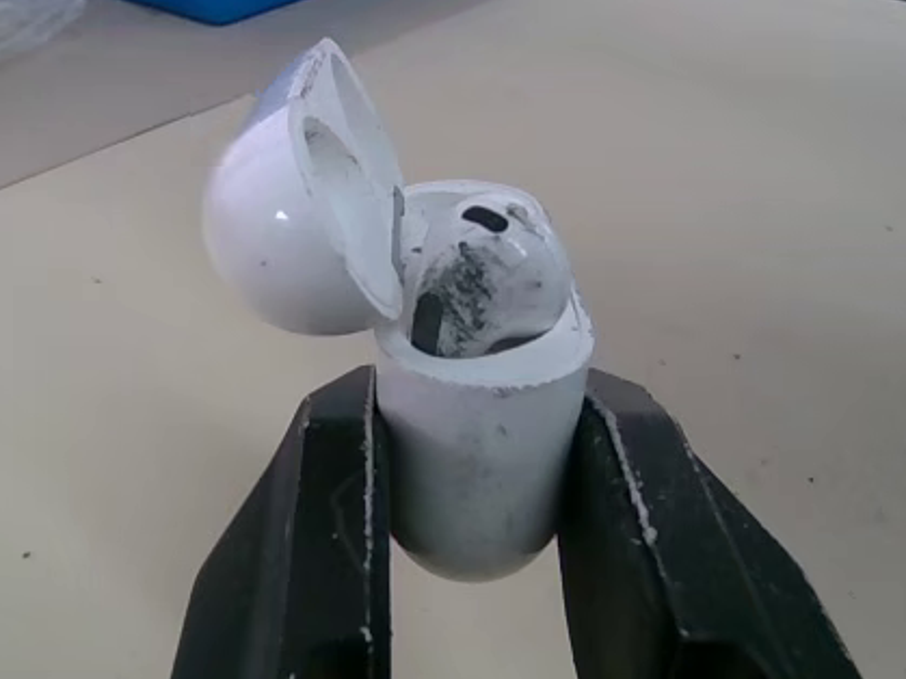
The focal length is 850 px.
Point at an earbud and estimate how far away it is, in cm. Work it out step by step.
Pixel: (491, 269)
Endpoints: (490, 197), (490, 353)
Size in the image = 353 - 197 = 156 px
True size ~ 1.4 cm
Distance = focal length * true size / size in the image = 850 * 1.4 / 156 = 7.6 cm
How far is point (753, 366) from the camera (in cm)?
22.7
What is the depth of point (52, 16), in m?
0.397
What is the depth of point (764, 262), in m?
0.271
